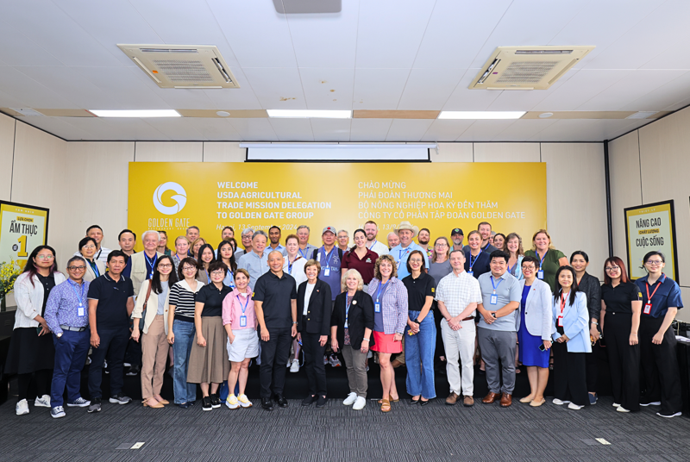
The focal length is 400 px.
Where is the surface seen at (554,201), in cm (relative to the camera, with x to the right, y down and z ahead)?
(381, -54, 721)

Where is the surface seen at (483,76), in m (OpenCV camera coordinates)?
(1.57, -1.76, 4.50)

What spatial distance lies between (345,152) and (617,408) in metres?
5.29

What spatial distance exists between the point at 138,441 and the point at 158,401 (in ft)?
2.72

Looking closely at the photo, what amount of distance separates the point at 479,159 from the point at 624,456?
16.9ft

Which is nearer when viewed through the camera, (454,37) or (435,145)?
(454,37)

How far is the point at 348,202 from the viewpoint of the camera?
7.14 metres

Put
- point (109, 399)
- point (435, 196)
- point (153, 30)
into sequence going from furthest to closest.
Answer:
point (435, 196) > point (109, 399) > point (153, 30)

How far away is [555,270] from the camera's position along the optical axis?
15.3 ft

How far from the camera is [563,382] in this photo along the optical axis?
4.20m

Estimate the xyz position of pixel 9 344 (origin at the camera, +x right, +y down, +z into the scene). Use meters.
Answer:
(-3.82, 1.29, 4.50)

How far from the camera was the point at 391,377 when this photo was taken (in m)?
4.16

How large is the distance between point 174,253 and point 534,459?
16.6 feet

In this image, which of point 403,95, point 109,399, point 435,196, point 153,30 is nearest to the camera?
point 153,30

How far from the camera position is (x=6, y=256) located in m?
5.78

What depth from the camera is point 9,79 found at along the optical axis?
4.63m

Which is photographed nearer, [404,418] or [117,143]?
[404,418]

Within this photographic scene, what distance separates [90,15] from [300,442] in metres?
4.04

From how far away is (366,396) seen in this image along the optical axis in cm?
425

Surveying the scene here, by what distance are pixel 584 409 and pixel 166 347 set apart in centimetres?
438

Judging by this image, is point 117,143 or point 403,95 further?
point 117,143

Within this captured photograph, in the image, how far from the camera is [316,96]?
17.0 feet

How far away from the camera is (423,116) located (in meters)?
5.91
